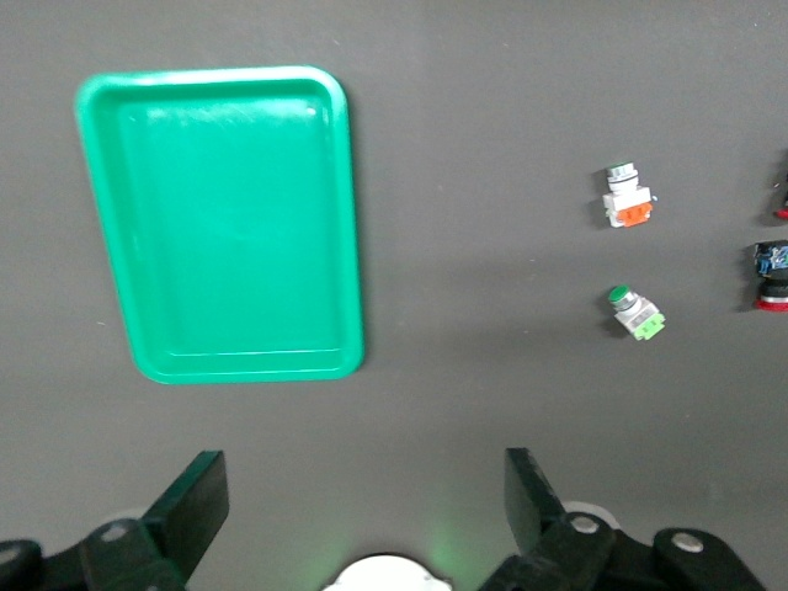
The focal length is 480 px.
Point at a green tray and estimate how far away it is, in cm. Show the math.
Location: (228, 223)
Edges: (210, 70), (231, 382)
Apparent size = √((231 − 210)² + (382 − 70)²) = 313 px
Real size ≈ 33.3 cm
Distance from the camera = focal length × real size ÷ apparent size = 480 × 33.3 ÷ 313 = 51.1 cm
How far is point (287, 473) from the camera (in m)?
0.63
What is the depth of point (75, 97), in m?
0.48
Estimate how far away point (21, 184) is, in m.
0.51
